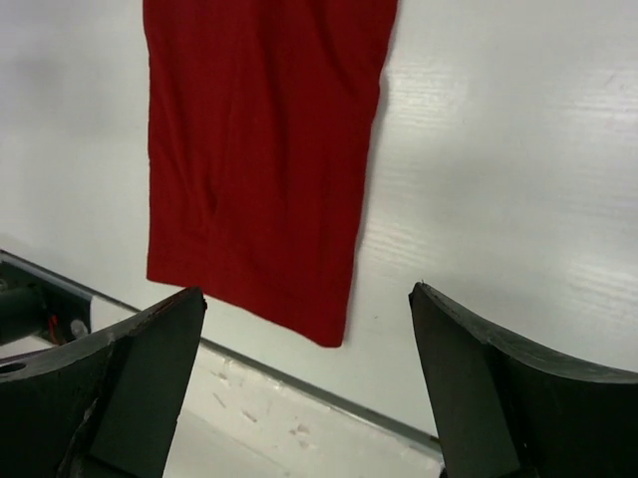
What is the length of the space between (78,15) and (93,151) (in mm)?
125

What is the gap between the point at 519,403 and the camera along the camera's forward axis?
0.224 feet

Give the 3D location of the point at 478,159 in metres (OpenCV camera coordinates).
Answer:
(0.093, -0.049, 0.232)

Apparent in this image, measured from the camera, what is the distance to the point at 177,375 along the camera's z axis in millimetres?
120

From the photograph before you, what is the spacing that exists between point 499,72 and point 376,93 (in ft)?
0.237

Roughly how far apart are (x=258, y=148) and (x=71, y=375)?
24.3 cm

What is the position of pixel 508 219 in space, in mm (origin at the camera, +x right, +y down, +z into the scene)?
(111, -13, 231)

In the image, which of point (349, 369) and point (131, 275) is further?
point (131, 275)

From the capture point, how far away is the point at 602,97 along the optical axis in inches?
7.80

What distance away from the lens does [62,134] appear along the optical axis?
0.415 metres

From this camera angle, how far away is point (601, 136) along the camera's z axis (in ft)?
0.663

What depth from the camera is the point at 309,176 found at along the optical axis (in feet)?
0.921

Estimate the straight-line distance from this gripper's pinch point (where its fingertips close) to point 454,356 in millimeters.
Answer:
63

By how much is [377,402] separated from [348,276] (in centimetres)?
10.3

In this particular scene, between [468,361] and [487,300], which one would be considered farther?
[487,300]

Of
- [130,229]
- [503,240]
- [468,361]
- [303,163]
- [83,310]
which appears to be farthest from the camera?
[83,310]

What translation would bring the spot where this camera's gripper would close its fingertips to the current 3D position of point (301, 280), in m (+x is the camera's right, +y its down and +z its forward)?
(-0.010, 0.010, 0.155)

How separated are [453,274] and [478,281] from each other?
0.053ft

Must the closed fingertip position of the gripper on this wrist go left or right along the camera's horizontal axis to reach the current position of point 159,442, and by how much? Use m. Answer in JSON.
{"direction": "left", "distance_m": 0.039}

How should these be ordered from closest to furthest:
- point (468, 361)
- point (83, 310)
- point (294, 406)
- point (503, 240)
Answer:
point (468, 361), point (503, 240), point (294, 406), point (83, 310)

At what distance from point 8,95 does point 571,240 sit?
57.0cm

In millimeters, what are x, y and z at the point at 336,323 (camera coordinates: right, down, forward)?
(12, 61, 298)

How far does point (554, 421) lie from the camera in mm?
58

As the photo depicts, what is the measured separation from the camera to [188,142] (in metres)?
0.330

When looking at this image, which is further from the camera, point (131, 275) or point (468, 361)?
point (131, 275)

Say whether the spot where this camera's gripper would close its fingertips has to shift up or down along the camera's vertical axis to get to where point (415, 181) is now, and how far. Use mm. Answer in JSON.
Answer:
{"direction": "up", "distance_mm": 58}

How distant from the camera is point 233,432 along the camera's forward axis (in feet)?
1.260
